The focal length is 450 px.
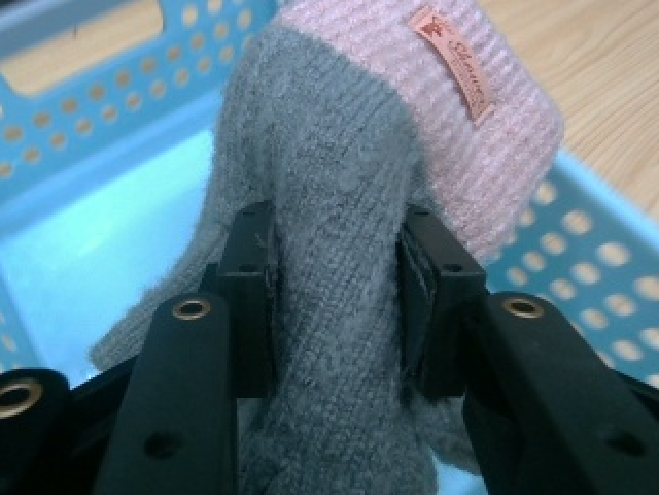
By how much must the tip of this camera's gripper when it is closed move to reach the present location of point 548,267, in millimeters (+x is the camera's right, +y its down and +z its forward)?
(87, 12, 71)

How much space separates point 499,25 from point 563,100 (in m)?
0.07

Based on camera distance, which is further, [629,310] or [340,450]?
[629,310]

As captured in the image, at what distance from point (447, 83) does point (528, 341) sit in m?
0.07

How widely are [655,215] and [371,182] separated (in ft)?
0.73

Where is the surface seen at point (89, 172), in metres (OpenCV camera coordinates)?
(-0.132, -0.041, 0.238)

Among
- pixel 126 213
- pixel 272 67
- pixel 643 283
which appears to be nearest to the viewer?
pixel 272 67

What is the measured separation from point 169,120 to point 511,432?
9.60 inches

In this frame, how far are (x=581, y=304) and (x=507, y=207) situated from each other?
8.1 cm

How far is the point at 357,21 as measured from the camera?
0.10m

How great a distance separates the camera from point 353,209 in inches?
3.63

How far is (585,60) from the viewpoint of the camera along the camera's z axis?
0.29 metres

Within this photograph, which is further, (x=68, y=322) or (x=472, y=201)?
(x=68, y=322)

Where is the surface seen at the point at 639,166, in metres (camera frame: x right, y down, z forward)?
(0.173, -0.045, 0.259)

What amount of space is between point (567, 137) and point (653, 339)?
14.8 cm

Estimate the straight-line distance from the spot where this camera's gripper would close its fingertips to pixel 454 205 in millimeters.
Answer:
34

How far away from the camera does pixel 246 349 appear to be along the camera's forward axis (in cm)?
8.0

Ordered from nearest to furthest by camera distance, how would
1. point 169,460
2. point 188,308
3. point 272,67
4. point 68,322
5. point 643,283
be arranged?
point 169,460 → point 188,308 → point 272,67 → point 643,283 → point 68,322

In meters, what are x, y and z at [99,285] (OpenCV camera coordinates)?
(-0.112, 0.019, 0.211)

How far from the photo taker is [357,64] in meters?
0.10

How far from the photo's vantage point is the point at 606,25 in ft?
1.02

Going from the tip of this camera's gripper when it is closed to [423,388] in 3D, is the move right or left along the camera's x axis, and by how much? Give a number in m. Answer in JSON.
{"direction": "right", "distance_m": 0.020}

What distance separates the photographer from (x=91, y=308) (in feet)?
0.68

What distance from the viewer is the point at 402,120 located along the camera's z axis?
0.10 metres

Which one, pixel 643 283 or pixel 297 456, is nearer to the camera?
pixel 297 456

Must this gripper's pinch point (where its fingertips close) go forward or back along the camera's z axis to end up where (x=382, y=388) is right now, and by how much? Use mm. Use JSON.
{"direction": "back", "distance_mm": 17}

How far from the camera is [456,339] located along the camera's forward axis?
8.2 cm
